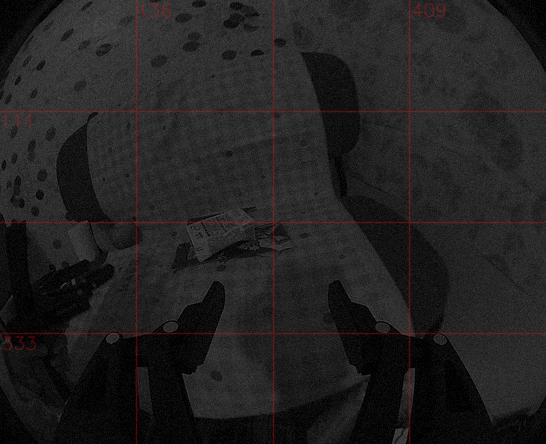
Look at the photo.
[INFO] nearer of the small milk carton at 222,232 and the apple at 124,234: the small milk carton
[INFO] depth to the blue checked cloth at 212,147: 15.8 in
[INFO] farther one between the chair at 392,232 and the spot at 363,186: the spot at 363,186
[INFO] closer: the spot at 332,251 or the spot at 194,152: the spot at 332,251
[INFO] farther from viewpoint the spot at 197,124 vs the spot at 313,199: the spot at 313,199
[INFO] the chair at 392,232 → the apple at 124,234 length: 22.5 in
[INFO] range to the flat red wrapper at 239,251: 13.0 in
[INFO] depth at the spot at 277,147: 16.5 in
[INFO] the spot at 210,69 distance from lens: 13.7 in
